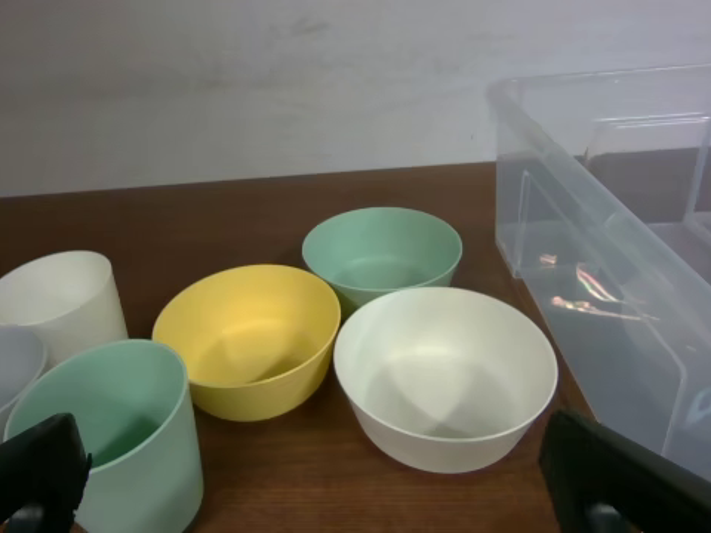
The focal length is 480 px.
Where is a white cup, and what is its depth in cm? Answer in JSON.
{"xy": [443, 357], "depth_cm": 31.9}
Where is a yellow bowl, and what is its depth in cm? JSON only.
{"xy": [249, 324], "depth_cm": 36.3}
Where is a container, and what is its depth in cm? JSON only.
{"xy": [640, 330], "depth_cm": 21.1}
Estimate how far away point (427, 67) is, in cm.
53.9
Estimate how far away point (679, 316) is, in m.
0.172
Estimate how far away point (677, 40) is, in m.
0.516
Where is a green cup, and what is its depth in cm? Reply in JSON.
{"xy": [117, 384], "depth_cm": 25.0}
